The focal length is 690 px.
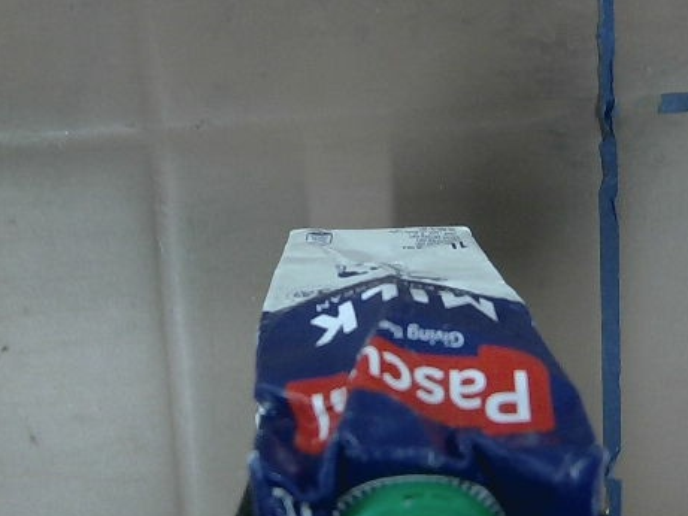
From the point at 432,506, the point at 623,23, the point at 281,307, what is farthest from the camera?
the point at 623,23

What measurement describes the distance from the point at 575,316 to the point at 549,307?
1.5 cm

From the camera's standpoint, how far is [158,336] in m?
0.375

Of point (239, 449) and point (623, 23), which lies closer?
point (623, 23)

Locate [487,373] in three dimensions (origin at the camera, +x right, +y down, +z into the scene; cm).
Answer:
(2.8, 2.2, 13.5)

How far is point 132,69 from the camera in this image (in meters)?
0.355

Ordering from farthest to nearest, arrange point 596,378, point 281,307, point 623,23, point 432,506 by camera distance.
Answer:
point 596,378 > point 623,23 > point 281,307 > point 432,506

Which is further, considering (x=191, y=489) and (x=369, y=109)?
(x=191, y=489)

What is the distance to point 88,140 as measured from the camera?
1.183 feet

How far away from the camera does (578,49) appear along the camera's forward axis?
0.349 metres

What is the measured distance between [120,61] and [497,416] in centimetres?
29.9

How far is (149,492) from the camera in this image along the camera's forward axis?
388 millimetres

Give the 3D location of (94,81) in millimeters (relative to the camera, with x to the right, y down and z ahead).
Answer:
(-128, -91, 356)

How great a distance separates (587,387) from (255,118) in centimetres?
22.7

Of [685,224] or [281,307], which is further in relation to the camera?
[685,224]

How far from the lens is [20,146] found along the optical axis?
36.2 centimetres

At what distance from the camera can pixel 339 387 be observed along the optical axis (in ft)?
0.445

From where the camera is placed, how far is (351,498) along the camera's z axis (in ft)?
0.373

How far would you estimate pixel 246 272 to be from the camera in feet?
1.211

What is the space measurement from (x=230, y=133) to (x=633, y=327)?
0.777ft

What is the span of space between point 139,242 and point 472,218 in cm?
17.6

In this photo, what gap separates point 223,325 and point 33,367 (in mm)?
106

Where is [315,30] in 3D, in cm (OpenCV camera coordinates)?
(-1.4, -11.6, 35.0)
